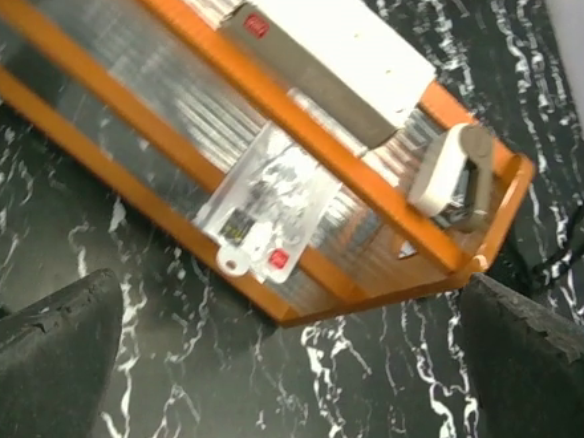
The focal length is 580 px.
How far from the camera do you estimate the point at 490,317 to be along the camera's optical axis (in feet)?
0.38

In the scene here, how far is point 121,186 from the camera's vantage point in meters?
0.55

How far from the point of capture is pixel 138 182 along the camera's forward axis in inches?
21.90

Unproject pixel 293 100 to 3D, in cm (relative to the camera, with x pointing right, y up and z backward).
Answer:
(0.1, 6.9, -33.2)

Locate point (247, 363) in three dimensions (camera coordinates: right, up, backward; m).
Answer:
(-0.044, -0.144, -0.580)

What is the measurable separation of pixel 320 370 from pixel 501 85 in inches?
20.12

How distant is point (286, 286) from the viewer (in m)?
0.58

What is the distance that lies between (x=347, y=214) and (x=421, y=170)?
0.15 m

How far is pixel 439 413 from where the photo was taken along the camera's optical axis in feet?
2.15

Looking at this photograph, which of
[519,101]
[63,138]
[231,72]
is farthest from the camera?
[519,101]

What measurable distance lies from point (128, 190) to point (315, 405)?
288 mm

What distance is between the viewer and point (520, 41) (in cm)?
88.8

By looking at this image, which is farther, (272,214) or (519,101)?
(519,101)

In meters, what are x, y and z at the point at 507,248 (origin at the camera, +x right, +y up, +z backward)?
(0.259, -0.035, -0.686)

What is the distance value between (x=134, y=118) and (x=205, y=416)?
0.948 feet

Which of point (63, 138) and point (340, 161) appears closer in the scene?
point (340, 161)

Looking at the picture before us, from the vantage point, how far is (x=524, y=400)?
10.0cm

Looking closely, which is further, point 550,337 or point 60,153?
point 60,153

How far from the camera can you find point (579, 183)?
0.86 metres

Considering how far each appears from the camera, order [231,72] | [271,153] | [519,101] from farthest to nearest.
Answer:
[519,101]
[271,153]
[231,72]

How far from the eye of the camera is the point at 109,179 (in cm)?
54.7

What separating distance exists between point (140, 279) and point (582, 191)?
663mm

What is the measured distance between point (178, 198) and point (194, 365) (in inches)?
6.61
